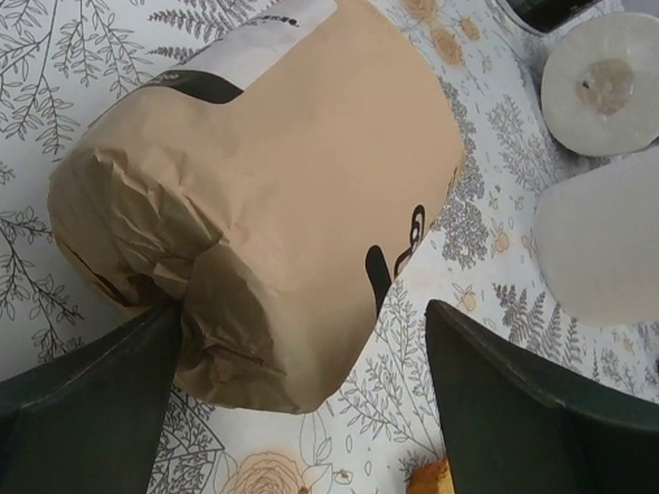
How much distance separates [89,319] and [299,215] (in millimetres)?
107

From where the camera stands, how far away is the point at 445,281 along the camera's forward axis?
299 millimetres

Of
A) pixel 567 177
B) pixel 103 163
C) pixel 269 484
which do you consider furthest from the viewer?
pixel 567 177

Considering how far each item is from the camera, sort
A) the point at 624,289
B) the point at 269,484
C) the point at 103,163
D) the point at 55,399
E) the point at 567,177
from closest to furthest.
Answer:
the point at 55,399 < the point at 103,163 < the point at 269,484 < the point at 624,289 < the point at 567,177

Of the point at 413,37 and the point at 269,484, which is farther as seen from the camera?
the point at 413,37

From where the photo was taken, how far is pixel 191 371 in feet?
0.47

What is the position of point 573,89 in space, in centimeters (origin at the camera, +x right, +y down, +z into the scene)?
(18.4, -11.9, 39.1)

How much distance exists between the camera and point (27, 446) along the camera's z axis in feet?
0.22

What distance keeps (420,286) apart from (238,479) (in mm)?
141

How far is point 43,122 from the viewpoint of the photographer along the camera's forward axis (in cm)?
19.2

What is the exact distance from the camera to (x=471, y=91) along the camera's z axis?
0.36 m

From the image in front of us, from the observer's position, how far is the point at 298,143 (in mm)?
129

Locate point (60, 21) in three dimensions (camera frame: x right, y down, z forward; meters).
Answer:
(-0.112, -0.094, 0.206)

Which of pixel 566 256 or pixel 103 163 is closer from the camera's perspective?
pixel 103 163

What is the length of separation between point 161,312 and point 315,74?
77 mm

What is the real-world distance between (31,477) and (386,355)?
0.21m

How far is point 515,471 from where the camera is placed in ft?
0.29

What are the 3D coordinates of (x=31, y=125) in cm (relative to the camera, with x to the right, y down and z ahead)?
(-11.4, -4.7, 18.9)

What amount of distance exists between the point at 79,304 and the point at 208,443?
0.07 m

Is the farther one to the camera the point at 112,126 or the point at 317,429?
the point at 317,429

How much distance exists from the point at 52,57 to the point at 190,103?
0.12m

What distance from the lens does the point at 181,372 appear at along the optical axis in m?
0.14

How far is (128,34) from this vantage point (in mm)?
222
